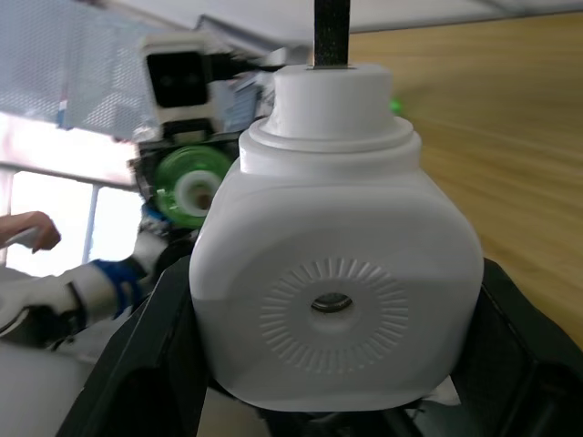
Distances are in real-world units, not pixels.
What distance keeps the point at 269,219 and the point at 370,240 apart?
1.9cm

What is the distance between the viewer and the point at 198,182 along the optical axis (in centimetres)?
20.6

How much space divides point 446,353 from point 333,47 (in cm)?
6.8

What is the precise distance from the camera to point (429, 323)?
7.2 centimetres

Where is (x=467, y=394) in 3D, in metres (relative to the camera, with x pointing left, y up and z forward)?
(-0.038, -0.038, 0.075)

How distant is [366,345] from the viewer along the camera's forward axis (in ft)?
0.25

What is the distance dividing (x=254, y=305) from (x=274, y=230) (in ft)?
0.06

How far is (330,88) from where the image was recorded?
0.06 meters

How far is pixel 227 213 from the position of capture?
6.4 centimetres

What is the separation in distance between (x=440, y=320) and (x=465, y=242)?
0.02 meters

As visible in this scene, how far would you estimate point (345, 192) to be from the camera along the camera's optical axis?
6.3 centimetres

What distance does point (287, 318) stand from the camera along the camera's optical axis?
0.238 ft

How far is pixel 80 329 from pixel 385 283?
1.076 feet

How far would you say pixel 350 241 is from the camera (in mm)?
65

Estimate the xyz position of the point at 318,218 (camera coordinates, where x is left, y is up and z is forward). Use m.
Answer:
(-0.005, 0.000, 0.062)

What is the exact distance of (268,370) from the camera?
78 millimetres

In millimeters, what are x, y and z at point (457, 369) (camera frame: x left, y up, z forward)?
(-38, -35, 80)
